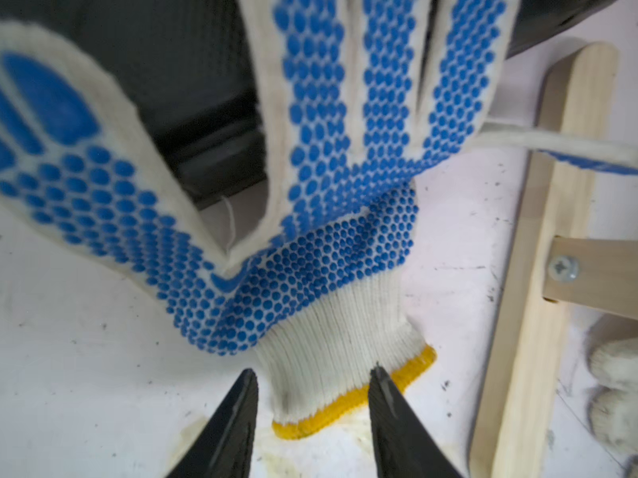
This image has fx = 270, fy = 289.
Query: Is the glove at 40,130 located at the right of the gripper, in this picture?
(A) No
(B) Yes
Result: A
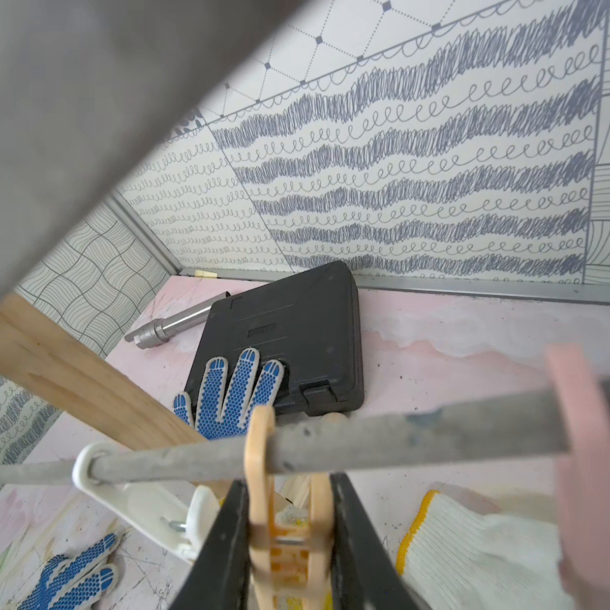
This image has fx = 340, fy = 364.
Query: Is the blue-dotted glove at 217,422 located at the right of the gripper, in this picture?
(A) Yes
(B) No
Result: B
